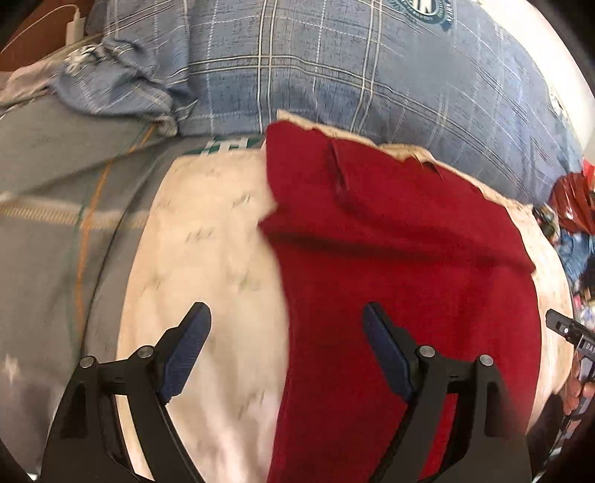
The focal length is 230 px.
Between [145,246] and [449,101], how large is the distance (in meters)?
0.476

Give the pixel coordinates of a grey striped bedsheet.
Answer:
[55, 178]

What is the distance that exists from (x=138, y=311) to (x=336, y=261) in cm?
14.2

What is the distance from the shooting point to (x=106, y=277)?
0.466ft

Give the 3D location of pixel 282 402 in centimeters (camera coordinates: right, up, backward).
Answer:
(-0.2, -9.0, -10.6)

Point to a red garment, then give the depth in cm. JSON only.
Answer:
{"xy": [401, 259], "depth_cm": 16.2}

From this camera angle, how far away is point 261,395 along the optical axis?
0.107 meters

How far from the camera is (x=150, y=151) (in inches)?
8.77

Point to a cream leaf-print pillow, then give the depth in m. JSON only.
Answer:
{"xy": [208, 268], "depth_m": 0.152}

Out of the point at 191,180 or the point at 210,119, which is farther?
the point at 210,119

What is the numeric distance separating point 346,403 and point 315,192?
0.146 m

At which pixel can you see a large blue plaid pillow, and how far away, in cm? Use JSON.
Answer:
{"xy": [353, 74], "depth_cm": 24.7}

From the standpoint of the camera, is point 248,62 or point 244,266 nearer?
point 244,266

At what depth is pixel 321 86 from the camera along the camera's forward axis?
258 millimetres

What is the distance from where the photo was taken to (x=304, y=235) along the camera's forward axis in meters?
0.156

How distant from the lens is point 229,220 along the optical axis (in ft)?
0.581

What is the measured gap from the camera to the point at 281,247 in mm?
157

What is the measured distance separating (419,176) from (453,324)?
187mm

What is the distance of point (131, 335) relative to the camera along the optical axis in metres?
0.116

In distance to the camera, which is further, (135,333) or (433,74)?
(433,74)

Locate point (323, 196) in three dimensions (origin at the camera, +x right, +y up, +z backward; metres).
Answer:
(0.028, 0.035, -0.168)
